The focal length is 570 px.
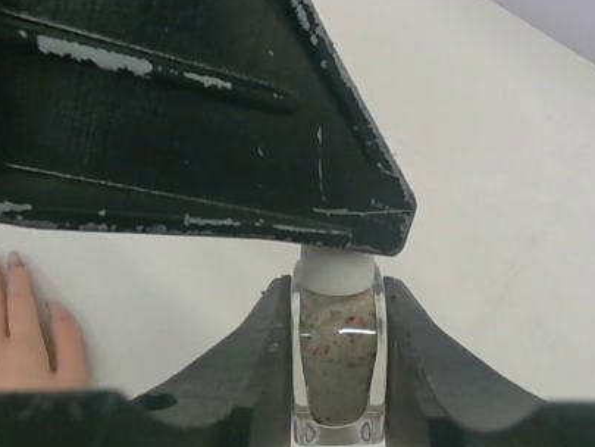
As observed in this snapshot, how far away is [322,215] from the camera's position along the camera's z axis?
108 millimetres

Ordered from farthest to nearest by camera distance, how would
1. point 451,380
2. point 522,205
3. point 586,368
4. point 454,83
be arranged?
point 454,83
point 522,205
point 586,368
point 451,380

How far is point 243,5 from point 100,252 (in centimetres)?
40.5

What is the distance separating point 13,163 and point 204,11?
0.118 feet

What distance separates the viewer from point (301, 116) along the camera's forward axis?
0.101 meters

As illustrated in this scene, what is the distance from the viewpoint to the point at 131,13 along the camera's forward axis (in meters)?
0.085

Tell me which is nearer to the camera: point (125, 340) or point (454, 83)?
point (125, 340)

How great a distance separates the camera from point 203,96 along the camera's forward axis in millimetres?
94

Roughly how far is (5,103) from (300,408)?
0.082m

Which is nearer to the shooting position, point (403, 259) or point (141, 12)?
point (141, 12)

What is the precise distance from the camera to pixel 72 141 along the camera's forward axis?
0.286ft

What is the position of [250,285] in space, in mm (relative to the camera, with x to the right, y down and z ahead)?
(-37, 50, 462)

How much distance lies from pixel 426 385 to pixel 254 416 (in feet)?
0.079

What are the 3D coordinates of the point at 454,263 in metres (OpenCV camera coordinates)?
(0.137, 0.035, 0.490)

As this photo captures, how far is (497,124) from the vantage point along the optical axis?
575 mm

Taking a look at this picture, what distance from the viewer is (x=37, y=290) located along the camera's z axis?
445 mm

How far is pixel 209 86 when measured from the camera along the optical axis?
0.093 m

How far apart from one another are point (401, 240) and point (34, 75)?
72 millimetres

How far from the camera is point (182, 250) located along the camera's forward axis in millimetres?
472

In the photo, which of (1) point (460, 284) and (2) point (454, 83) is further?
(2) point (454, 83)

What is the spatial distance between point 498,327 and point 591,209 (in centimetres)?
16.9

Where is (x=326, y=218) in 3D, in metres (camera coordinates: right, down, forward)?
(0.006, -0.001, 0.109)

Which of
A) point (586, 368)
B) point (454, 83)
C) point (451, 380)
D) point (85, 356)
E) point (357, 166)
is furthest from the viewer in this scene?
point (454, 83)
